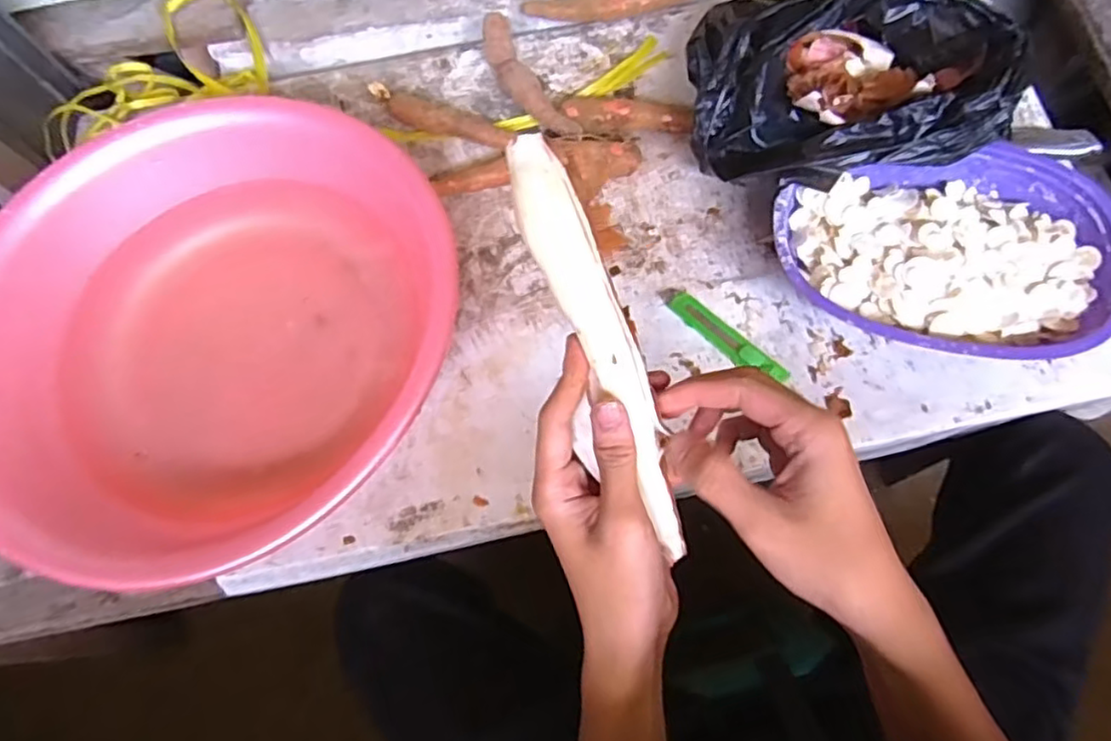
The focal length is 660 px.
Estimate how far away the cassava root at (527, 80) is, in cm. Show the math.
Edge pixels: (487, 14), (571, 136)
True size ≈ 16.4 cm
Apparent size = √((571 - 487)² + (136 - 14)²) = 148 px
Distance from the camera = focal length · true size / apparent size = 660 · 16.4 / 148 = 73.1 cm
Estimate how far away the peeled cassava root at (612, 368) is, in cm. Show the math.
Edge pixels: (518, 136), (685, 555)
True size ≈ 22.6 cm
Apparent size = √((685 - 518)² + (555 - 136)²) = 451 px
Distance from the camera = focal length · true size / apparent size = 660 · 22.6 / 451 = 33.1 cm
